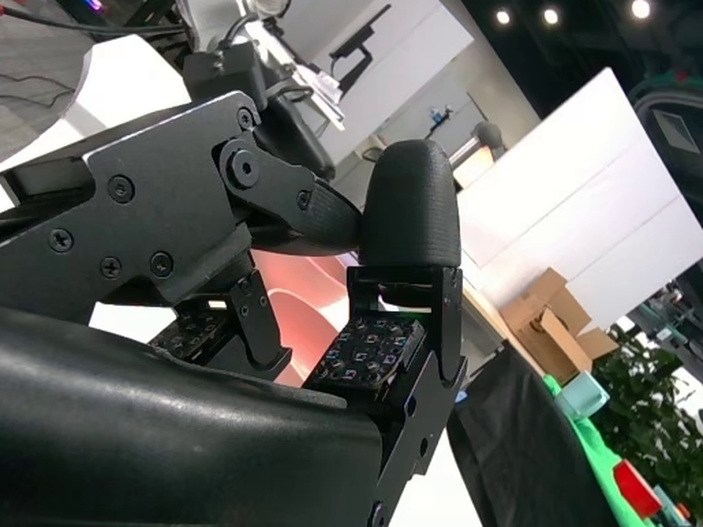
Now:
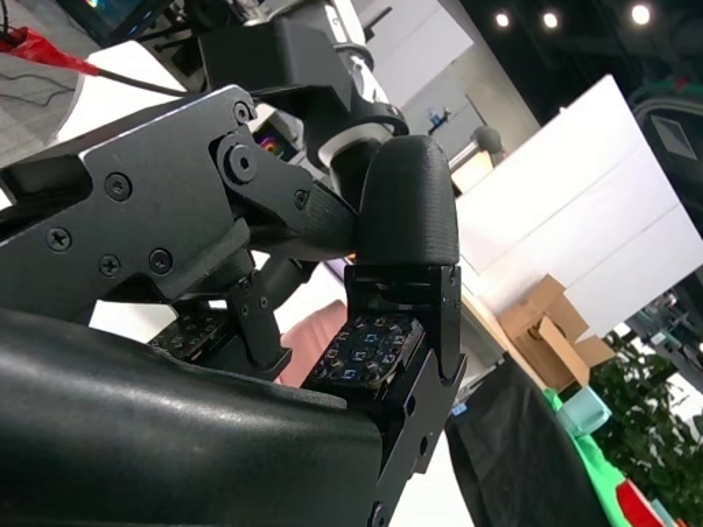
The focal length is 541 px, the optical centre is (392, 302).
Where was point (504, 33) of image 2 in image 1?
[505, 30]
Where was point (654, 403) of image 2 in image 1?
[659, 397]
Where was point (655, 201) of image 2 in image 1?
[656, 193]
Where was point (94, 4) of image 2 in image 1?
[97, 7]
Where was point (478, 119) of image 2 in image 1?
[479, 115]
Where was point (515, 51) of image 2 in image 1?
[516, 47]
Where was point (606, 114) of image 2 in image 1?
[606, 107]
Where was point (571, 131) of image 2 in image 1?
[570, 125]
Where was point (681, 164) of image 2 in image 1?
[684, 158]
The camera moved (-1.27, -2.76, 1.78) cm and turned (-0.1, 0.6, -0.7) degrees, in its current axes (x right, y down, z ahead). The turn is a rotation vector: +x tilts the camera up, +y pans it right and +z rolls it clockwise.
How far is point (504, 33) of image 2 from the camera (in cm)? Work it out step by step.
Match in image 1: (505, 30)
Lens distortion: small
Without the rotation = (505, 30) rotated by (0.1, -0.6, 0.7) degrees = (503, 31)
Disparity in y = 31 - 33 = -2 px, too small to triangulate
Depth ≈ 461.4 cm
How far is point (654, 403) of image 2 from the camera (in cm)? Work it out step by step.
Match in image 1: (659, 397)
Lens distortion: small
Without the rotation = (659, 397) rotated by (0.1, -0.6, 0.7) degrees = (651, 399)
Disparity in y = 399 - 403 = -4 px, too small to triangulate
Depth ≈ 393.1 cm
